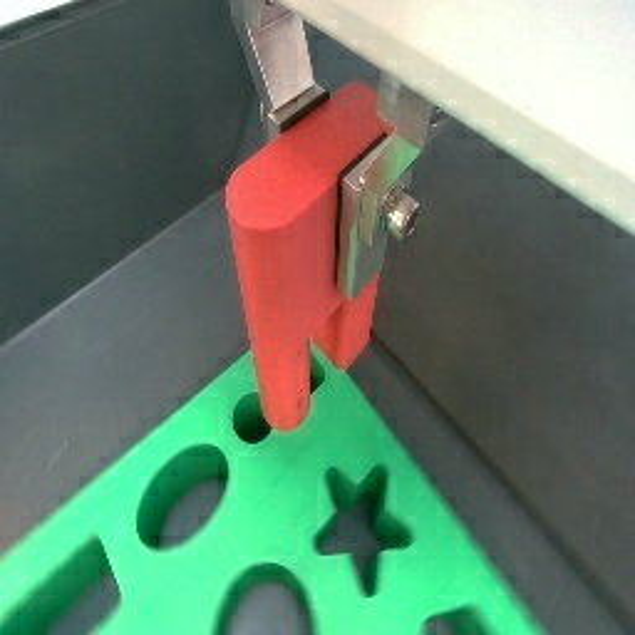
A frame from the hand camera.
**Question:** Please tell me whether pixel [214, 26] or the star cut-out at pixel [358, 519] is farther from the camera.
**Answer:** pixel [214, 26]

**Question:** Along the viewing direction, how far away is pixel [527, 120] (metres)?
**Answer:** 0.064

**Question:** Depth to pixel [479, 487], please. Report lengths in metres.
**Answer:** 0.286

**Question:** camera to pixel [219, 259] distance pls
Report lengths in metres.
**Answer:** 0.370

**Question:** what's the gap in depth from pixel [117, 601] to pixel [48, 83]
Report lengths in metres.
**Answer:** 0.042

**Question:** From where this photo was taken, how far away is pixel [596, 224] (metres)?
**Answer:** 0.250

